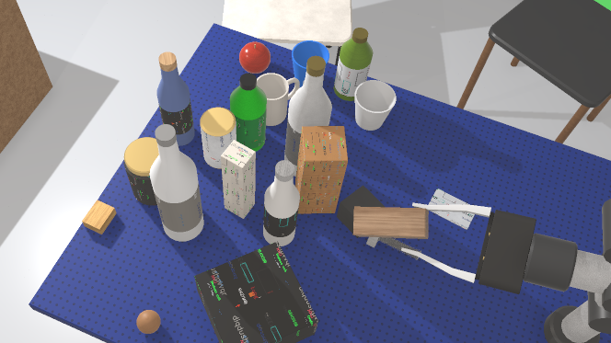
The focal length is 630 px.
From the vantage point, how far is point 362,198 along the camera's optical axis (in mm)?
1171

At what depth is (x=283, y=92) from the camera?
1298mm

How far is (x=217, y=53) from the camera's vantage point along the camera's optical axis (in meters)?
1.401

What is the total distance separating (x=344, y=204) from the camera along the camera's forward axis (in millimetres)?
1162

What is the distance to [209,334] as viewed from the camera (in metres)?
1.078

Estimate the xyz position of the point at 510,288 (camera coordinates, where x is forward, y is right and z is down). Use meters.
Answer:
(0.862, 0.275, 0.157)

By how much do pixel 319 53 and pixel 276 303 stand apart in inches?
22.29

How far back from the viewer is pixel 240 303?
103.4 cm

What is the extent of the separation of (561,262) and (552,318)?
0.320 metres

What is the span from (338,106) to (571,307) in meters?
0.592

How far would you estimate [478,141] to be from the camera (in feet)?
4.364

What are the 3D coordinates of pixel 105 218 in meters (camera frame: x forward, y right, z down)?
(1.150, -0.368, 0.086)

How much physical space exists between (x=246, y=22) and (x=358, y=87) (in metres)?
0.951

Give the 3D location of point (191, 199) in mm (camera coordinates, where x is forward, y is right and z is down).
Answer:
(1049, -190, 46)

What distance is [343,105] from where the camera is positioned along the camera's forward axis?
4.437 feet

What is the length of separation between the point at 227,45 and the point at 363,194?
0.493 m

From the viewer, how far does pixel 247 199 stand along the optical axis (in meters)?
1.149
